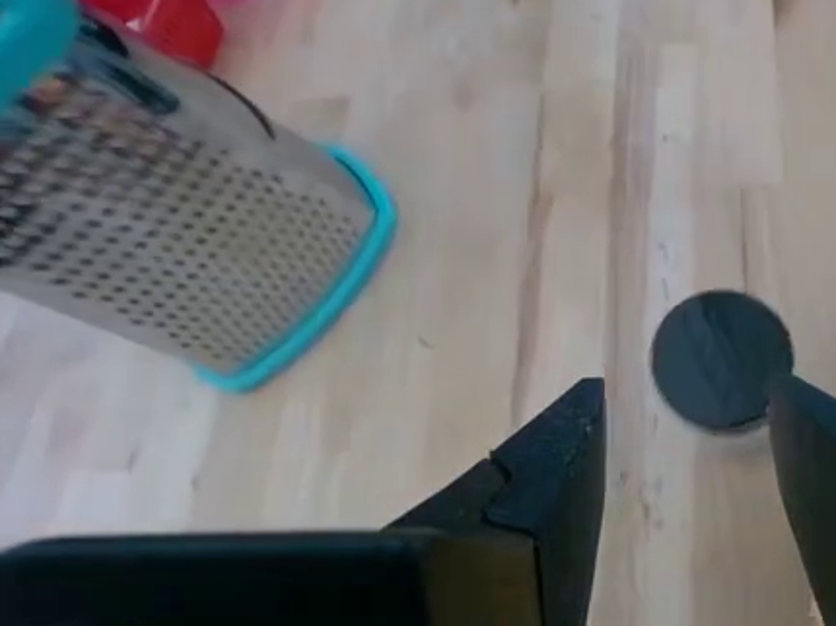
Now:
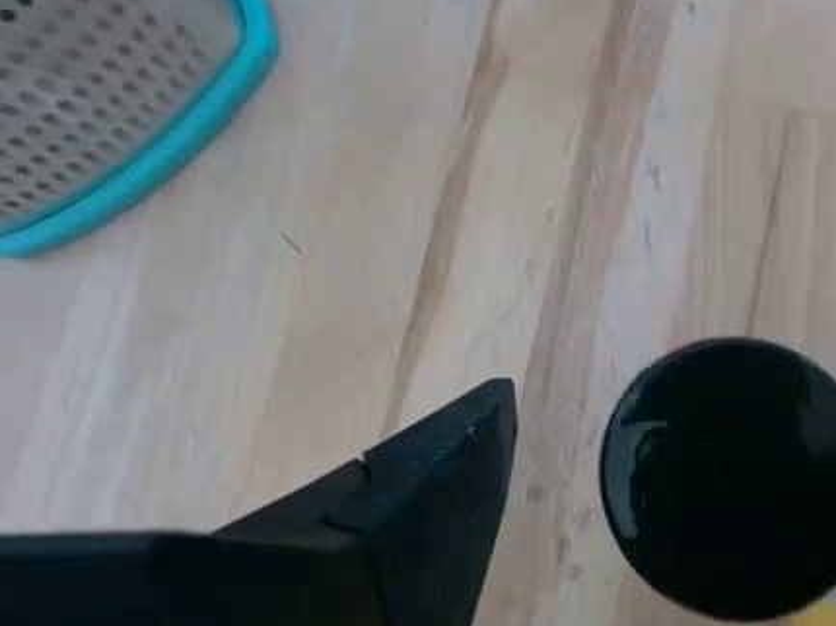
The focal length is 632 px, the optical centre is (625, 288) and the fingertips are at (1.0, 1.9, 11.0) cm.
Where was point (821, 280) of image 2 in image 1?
[786, 293]
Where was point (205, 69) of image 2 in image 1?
[357, 241]
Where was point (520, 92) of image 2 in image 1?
[563, 216]
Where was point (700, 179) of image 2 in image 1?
[692, 245]
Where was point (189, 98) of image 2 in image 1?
[348, 262]
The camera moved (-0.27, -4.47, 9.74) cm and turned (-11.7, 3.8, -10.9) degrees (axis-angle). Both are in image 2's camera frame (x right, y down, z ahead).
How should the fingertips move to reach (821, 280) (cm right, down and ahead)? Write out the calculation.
In image 1: (786, 293)
Lens distortion: small
Without the rotation = (786, 293) rotated by (11.7, -3.8, 10.9) degrees = (753, 191)
Parallax in y = 191 - 280 = -89 px
Pixels from centre = 191 - 288 = -97 px
Depth = (focal length × move down - pixels from centre × move ahead) / parallax = (632 × (-4.47) - (-97) × 9.74) / (-89) = (-2825.04 - (-944.78)) / (-89) = -1880.26 / (-89) = 21.1 cm
Right of the camera = (x - centre x) × depth / focal length = (821 - 625) × 21.1 / 632 = 6.5 cm
Down from the camera = (y - centre y) × depth / focal length = (280 - 288) × 21.1 / 632 = -0.3 cm
From the fingertips = (right, down, depth) - fingertips = (6.5, -0.3, 21.1) - (1.0, 1.9, 11.0) = (5.5, -2.2, 10.1) cm
Would closing now pinch that exact spot? no
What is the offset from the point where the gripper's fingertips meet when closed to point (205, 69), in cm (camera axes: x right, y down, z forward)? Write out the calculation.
In image 1: (357, 241)
Lens distortion: small
Without the rotation = (357, 241) rotated by (11.7, -3.8, 10.9) degrees = (320, 45)
Parallax in x = 320 - 205 = 115 px
Pixels from centre = 320 - 625 = -305 px
Depth = (focal length × move right - pixels from centre × move ahead) / parallax = (632 × (-0.27) - (-305) × 9.74) / 115 = (-170.64 - (-2970.7)) / 115 = 2800.06 / 115 = 24.3 cm
Right of the camera ≈ -16.4 cm
Down from the camera ≈ -8.6 cm
From the fingertips = (right, down, depth) - fingertips = (-16.4, -8.6, 24.3) - (1.0, 1.9, 11.0) = (-17.4, -10.5, 13.3) cm
Would closing now pinch that exact spot? no
